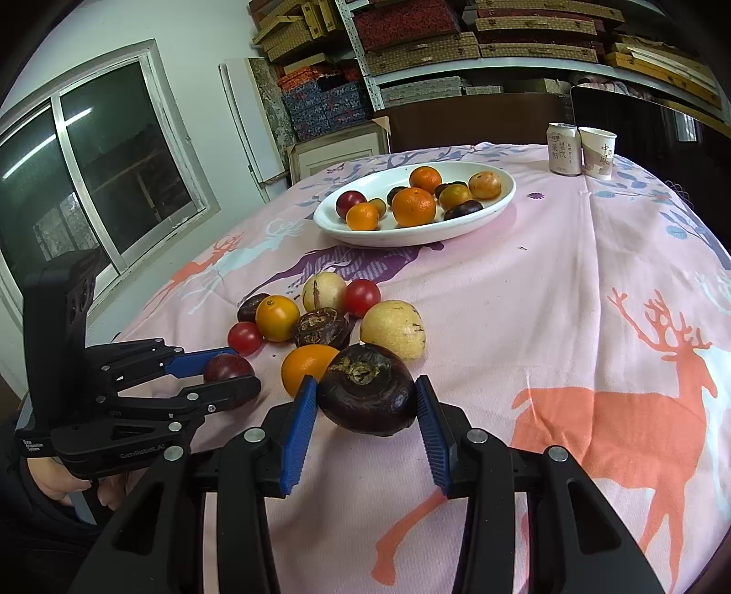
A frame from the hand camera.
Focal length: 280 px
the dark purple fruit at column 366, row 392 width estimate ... 1.7in
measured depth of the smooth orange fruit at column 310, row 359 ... 6.3in
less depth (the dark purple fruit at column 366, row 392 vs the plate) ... The dark purple fruit
